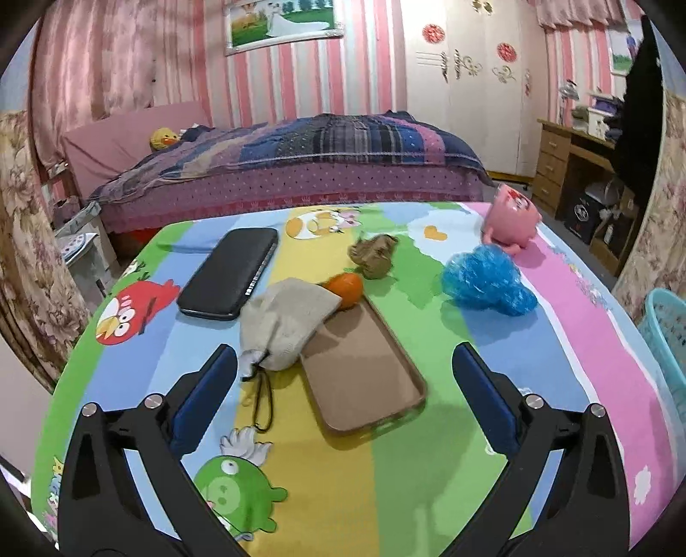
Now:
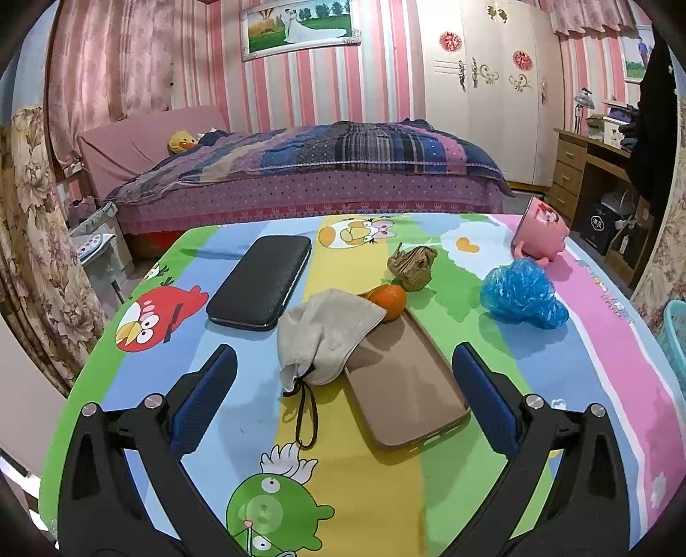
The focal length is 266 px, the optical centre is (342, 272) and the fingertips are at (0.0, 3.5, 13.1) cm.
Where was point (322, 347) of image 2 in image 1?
[277, 334]
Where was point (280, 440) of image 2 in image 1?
[238, 424]
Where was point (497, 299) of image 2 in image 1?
[458, 286]
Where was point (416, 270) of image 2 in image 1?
[376, 258]
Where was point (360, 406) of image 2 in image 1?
[313, 391]
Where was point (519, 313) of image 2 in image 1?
[480, 299]
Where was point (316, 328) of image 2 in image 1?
[272, 316]
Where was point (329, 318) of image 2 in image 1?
[284, 307]
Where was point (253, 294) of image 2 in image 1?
[220, 286]
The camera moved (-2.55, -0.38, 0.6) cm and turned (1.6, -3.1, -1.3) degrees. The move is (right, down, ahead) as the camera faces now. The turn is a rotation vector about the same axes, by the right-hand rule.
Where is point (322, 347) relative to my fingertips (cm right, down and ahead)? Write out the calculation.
Same point in image 1: (277, 334)
Lens distortion: small
Corrected for the turn = (277, 334) rotated by (-1.6, 3.1, 1.3) degrees = (290, 340)
Parallax in x = 290 - 322 = -32 px
Pixels from centre = 290 - 342 = -52 px
Depth = (focal length · move right - pixels from centre · move ahead) / parallax = (266 · (-2.55) - (-52) · 0.6) / (-32) = (-678.3 - (-31.2)) / (-32) = -647.1 / (-32) = 20.2 cm
Right of the camera = (x - centre x) · depth / focal length = (322 - 342) · 20.2 / 266 = -1.5 cm
Down from the camera = (y - centre y) · depth / focal length = (347 - 272) · 20.2 / 266 = 5.7 cm
From the fingertips = (right, down, depth) - fingertips = (-1.5, 5.7, 20.2) - (0.0, 3.5, 13.1) = (-1.5, 2.2, 7.1) cm
Between the fingers? no
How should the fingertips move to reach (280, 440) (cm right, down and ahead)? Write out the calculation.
Same point in image 1: (238, 424)
Lens distortion: too large to triangulate
Depth ≈ 15.2 cm
Right of the camera ≈ -4.3 cm
Down from the camera ≈ 11.5 cm
From the fingertips = (right, down, depth) - fingertips = (-4.3, 11.5, 15.2) - (0.0, 3.5, 13.1) = (-4.3, 8.0, 2.1) cm
Between the fingers? no
